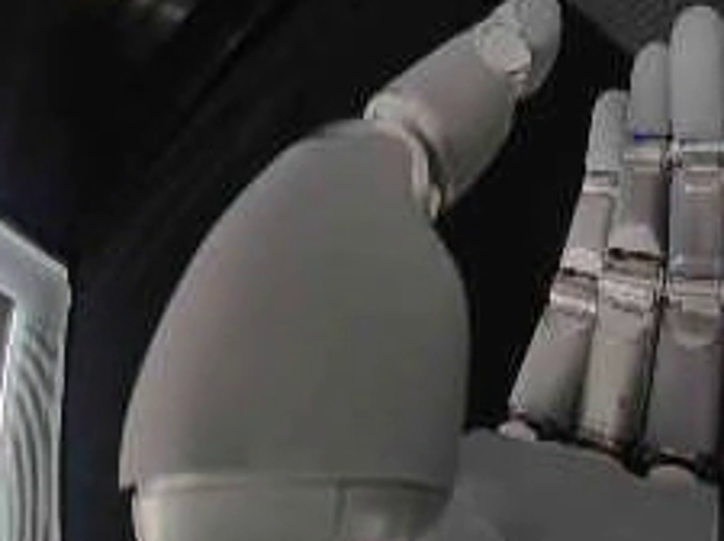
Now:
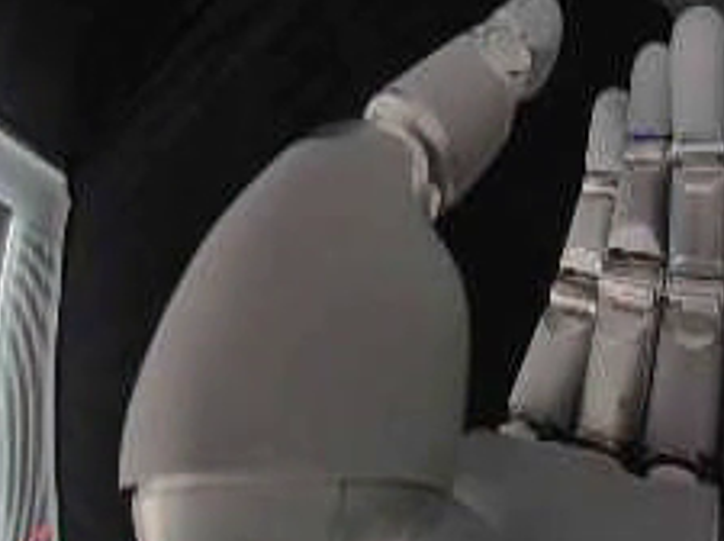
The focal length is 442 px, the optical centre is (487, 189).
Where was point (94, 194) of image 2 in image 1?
[95, 290]
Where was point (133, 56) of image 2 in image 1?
[131, 152]
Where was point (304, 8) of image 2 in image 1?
[295, 98]
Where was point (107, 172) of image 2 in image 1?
[108, 266]
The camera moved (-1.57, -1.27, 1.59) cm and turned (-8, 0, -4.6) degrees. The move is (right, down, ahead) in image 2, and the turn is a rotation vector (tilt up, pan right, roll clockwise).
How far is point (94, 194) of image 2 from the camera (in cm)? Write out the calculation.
In image 1: (95, 290)
Lens distortion: too large to triangulate
Depth ≈ 125.2 cm
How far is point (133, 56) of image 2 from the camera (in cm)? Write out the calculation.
In image 1: (131, 152)
Lens distortion: too large to triangulate
Depth ≈ 144.8 cm
